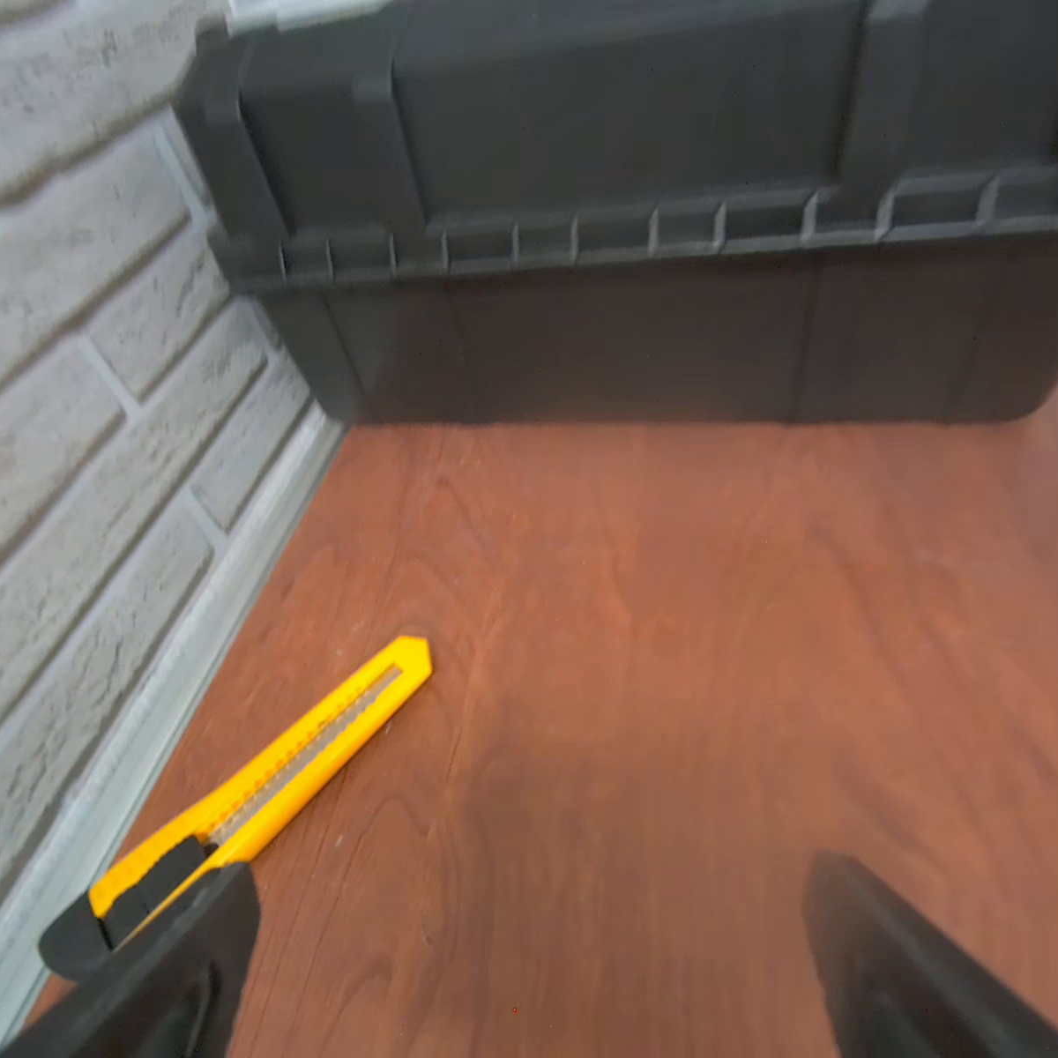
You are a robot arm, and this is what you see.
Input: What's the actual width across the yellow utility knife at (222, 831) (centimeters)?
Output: 3.0 cm
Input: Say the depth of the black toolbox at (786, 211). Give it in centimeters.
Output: 23.2 cm
